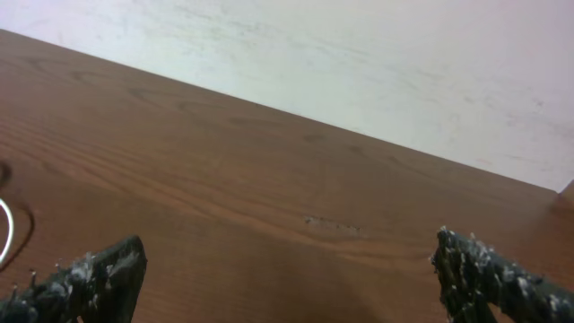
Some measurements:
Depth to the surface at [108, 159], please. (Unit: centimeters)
36.3 cm.
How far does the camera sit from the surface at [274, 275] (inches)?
11.1 in.
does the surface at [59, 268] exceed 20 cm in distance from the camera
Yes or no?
Yes.
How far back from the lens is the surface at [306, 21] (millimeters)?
506 mm.
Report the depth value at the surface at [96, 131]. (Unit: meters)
0.402 m.
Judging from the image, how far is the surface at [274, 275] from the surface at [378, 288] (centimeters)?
11.0 cm.
